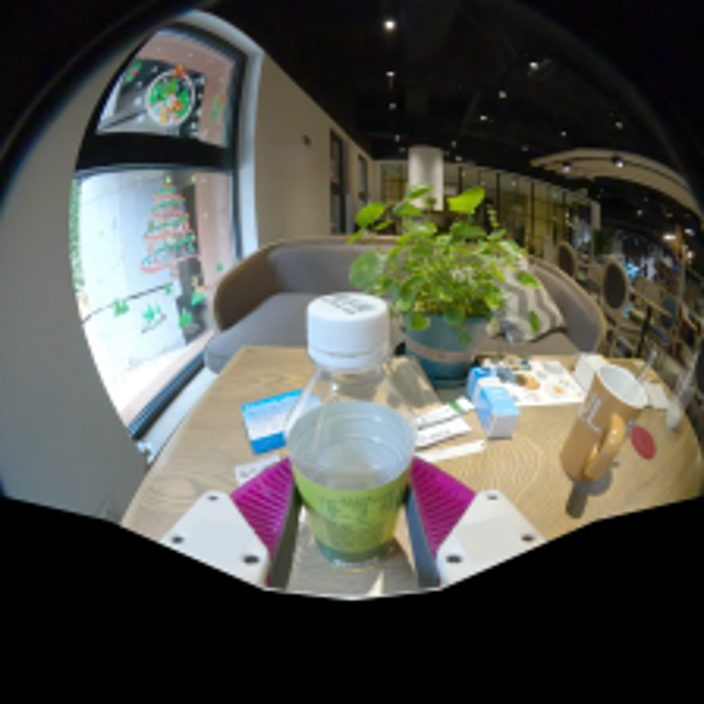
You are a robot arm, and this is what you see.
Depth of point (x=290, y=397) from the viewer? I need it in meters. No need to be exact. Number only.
0.35
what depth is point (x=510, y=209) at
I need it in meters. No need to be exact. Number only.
4.91
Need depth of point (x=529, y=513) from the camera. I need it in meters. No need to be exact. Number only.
0.20
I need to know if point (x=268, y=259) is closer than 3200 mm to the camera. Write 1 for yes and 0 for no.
1
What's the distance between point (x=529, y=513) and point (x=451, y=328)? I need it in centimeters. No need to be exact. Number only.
27
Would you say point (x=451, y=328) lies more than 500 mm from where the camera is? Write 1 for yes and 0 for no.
0
